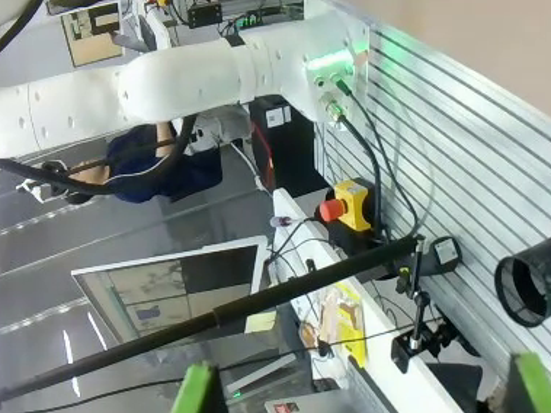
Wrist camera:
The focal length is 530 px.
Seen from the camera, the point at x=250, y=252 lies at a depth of 0.97 m.
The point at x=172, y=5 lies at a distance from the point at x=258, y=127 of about 0.68 m.
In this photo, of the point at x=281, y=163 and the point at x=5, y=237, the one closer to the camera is the point at x=281, y=163.
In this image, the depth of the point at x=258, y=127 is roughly 2.39 m.
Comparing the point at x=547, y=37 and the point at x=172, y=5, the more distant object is the point at x=172, y=5.
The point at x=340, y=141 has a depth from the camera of 1.02 m.
